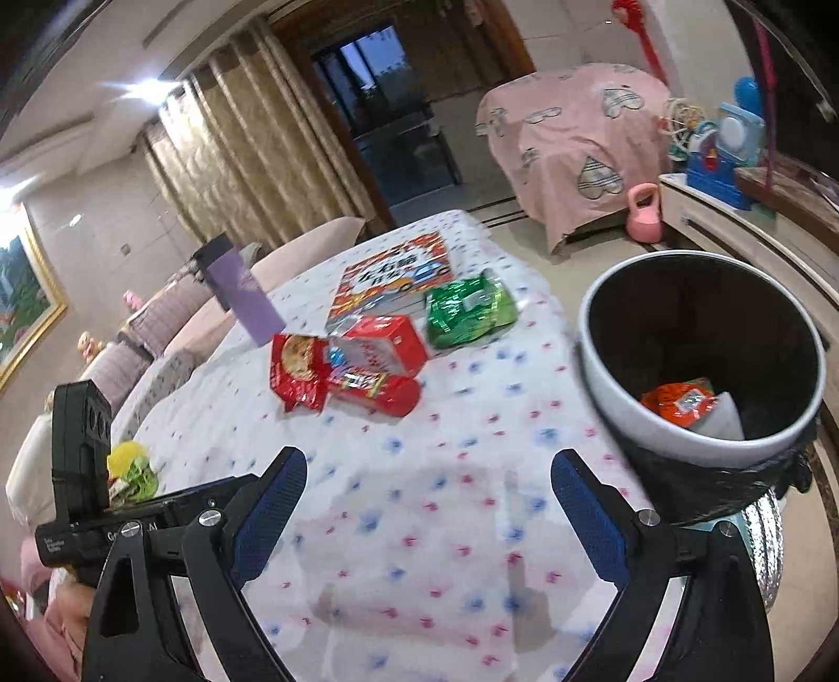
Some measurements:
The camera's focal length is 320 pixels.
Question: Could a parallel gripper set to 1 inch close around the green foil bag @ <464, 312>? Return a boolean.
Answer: false

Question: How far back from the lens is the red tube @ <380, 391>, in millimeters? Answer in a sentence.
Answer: The red tube @ <380, 391> has a depth from the camera of 247 millimeters.

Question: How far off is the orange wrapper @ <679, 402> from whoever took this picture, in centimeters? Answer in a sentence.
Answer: Relative to the camera, the orange wrapper @ <679, 402> sits at a depth of 21.1 centimeters.

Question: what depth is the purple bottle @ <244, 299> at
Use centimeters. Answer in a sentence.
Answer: The z-distance from the camera to the purple bottle @ <244, 299> is 43.9 centimeters.

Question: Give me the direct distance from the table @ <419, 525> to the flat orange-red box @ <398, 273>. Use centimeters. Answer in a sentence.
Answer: The distance from the table @ <419, 525> to the flat orange-red box @ <398, 273> is 30.7 centimeters.

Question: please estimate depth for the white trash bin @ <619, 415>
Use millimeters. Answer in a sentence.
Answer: In this image, the depth of the white trash bin @ <619, 415> is roughly 156 millimeters.

